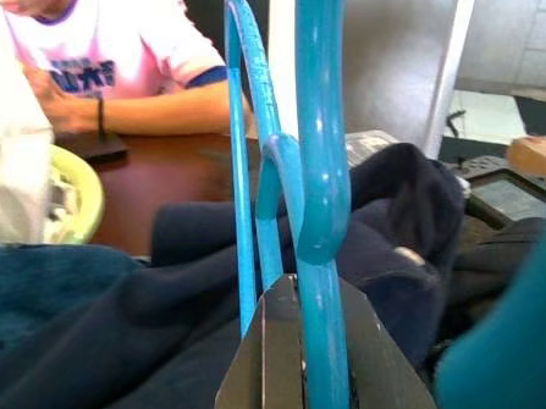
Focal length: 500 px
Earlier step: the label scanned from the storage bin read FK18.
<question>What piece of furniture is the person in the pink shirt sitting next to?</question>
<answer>The person in the pink shirt is sitting next to a brown table.</answer>
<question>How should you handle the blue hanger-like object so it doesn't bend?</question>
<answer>Grip it gently, without squeezing hard.</answer>
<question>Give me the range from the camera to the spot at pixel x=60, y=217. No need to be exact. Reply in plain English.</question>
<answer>Approximately 36 centimeters.</answer>
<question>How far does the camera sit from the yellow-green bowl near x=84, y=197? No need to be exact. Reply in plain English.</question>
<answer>Looks like 37 centimeters.</answer>
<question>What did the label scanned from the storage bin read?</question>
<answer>The storage bin's label read FK18.</answer>
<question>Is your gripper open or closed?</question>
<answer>It looks closed, or nearly so.</answer>
